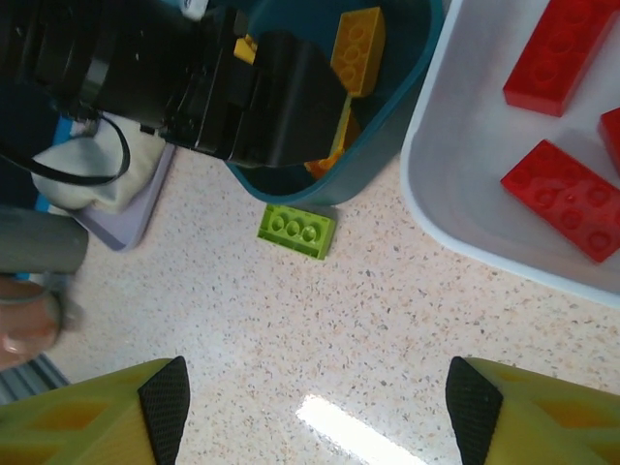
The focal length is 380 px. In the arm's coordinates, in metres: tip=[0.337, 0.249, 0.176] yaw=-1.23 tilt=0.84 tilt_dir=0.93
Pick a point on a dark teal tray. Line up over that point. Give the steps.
Dark teal tray: pixel (387, 117)
Where the gripper would land: (458, 339)
Error right in the picture ≈ -0.014 m
Error up in the picture ≈ 0.120 m
Picture right, in the arm's axes = (cos(yaw), sin(yaw)) = (cos(-1.23), sin(-1.23)) = (0.334, -0.942)
Picture up, in the arm's axes = (-sin(yaw), cos(yaw)) = (0.942, 0.334)
Move = error right × picture right + error up × picture up = -0.014 × (0.334, -0.942) + 0.120 × (0.942, 0.334) = (0.108, 0.053) m
New position = tip + move = (0.337, 0.249) + (0.108, 0.053) = (0.445, 0.302) m
Distance to move = √(0.108² + 0.053²) = 0.120 m
Lined up before moving (within 0.02 m)? 0.120 ≥ 0.02, so no
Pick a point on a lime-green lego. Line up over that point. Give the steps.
Lime-green lego: pixel (296, 231)
Where the gripper would land: (458, 339)
Error right in the picture ≈ -0.113 m
Error up in the picture ≈ 0.080 m
Picture right, in the arm's axes = (cos(yaw), sin(yaw)) = (cos(-1.23), sin(-1.23)) = (0.334, -0.942)
Picture up, in the arm's axes = (-sin(yaw), cos(yaw)) = (0.942, 0.334)
Move = error right × picture right + error up × picture up = -0.113 × (0.334, -0.942) + 0.080 × (0.942, 0.334) = (0.038, 0.133) m
New position = tip + move = (0.337, 0.249) + (0.038, 0.133) = (0.375, 0.382) m
Distance to move = √(0.038² + 0.133²) = 0.138 m
Lined up before moving (within 0.02 m)? 0.138 ≥ 0.02, so no
